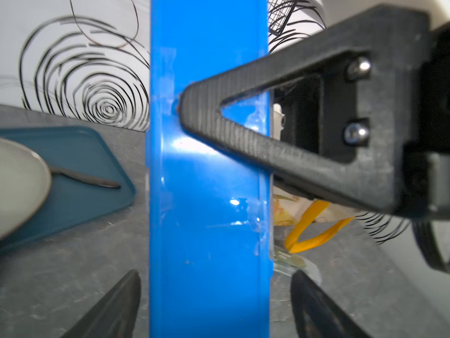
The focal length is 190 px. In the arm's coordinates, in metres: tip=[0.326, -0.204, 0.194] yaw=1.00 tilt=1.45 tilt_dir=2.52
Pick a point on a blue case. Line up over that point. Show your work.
Blue case: at (208, 200)
Where the gripper would land: (217, 276)
Error right in the picture ≈ -0.020 m
Error up in the picture ≈ 0.005 m
Picture right, in the arm's axes = (cos(yaw), sin(yaw)) = (cos(1.00), sin(1.00)) = (0.540, 0.841)
Picture up, in the arm's axes = (-sin(yaw), cos(yaw)) = (-0.841, 0.540)
Move = error right × picture right + error up × picture up = -0.020 × (0.540, 0.841) + 0.005 × (-0.841, 0.540) = (-0.015, -0.014) m
Target = tip + move = (0.326, -0.204) + (-0.015, -0.014) = (0.311, -0.218) m
Length of the move = √((-0.015)² + (-0.014)²) = 0.021 m
Lined up before moving (within 0.02 m)? 0.021 ≥ 0.02, so no
